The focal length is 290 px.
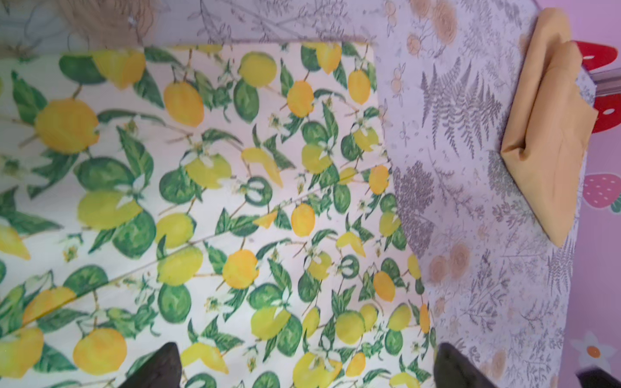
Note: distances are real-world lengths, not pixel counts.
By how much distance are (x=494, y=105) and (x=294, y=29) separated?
0.274 m

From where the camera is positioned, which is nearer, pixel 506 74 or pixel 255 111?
pixel 255 111

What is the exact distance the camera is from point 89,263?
0.143 meters

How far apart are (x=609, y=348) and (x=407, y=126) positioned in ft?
1.937

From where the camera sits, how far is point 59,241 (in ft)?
0.449

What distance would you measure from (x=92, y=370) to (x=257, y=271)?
0.304ft

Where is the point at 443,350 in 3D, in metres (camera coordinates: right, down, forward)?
(0.041, 0.045, 0.090)

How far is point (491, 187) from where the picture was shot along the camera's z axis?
1.158ft

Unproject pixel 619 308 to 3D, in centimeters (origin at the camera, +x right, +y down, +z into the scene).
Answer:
(54.2, 18.7, 50.7)

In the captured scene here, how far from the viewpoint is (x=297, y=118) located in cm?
20.1

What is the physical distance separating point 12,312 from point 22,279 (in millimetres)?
14

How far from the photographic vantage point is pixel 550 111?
0.353 m

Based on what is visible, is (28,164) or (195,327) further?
(195,327)

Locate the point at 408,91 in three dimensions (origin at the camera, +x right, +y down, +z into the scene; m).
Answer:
(0.090, -0.088, 0.264)

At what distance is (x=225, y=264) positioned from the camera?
0.178 m

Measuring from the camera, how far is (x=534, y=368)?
1.476 ft

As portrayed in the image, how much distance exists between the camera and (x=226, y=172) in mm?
176

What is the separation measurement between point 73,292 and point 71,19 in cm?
12.3

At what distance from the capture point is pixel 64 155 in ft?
0.448

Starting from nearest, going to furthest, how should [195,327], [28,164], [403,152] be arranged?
[28,164] < [195,327] < [403,152]

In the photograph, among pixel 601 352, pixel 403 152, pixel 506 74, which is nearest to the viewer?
pixel 403 152

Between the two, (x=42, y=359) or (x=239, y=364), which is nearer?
(x=42, y=359)

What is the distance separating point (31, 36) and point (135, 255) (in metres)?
0.106
